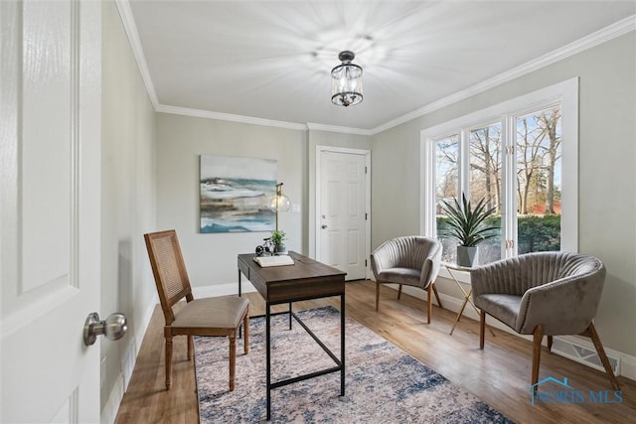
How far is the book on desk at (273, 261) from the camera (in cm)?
215.6
